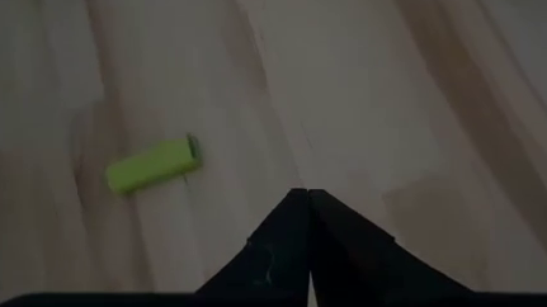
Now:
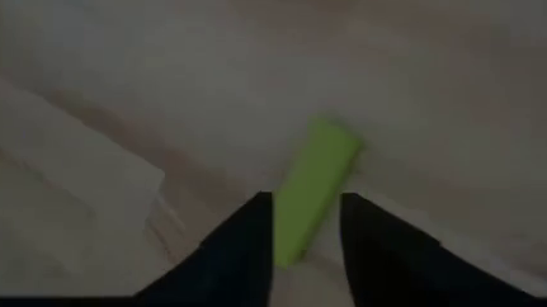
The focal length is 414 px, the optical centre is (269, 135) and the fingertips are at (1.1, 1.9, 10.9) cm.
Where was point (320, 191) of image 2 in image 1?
[157, 168]
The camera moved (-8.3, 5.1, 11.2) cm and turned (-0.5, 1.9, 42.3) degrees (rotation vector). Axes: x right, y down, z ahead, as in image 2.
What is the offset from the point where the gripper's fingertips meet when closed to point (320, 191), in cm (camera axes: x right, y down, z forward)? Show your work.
Match in image 1: (157, 168)
Lens distortion: small
With the camera's turn undone = (157, 168) rotated by (0.5, -1.9, -42.3) degrees = (194, 237)
Shift in x = 194 - 320 = -126 px
Pixels from centre = 194 - 269 = -75 px
Depth = (focal length × move right - pixels from centre × move ahead) / shift = (414 × (-8.3) - (-75) × 11.2) / (-126) = (-3436.2 - (-840)) / (-126) = -2596.2 / (-126) = 20.6 cm
Right of the camera = (x - centre x) × depth / focal length = (320 - 269) × 20.6 / 414 = 2.5 cm
Down from the camera = (y - centre y) × depth / focal length = (191 - 135) × 20.6 / 414 = 2.8 cm
Offset = (right, down, depth) - fingertips = (2.5, 2.8, 20.6) - (1.1, 1.9, 10.9) = (1.4, 0.9, 9.7) cm
Between the fingers? no
